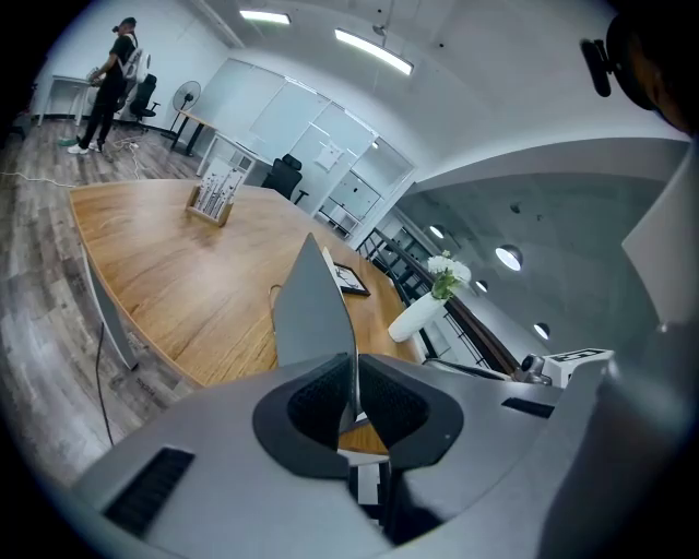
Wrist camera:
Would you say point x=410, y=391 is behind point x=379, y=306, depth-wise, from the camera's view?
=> Nope
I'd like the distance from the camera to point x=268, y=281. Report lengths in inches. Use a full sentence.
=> The photo places point x=268, y=281 at a depth of 12.7 inches.
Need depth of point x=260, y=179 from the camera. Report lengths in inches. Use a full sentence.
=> The range from the camera to point x=260, y=179 is 88.1 inches.
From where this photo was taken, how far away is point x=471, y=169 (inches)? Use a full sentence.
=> Measured from the camera, point x=471, y=169 is 55.7 inches away.
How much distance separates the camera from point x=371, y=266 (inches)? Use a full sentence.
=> The photo places point x=371, y=266 at a depth of 41.7 inches.
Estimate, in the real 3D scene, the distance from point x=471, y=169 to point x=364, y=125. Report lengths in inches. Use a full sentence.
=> Point x=471, y=169 and point x=364, y=125 are 90.7 inches apart.
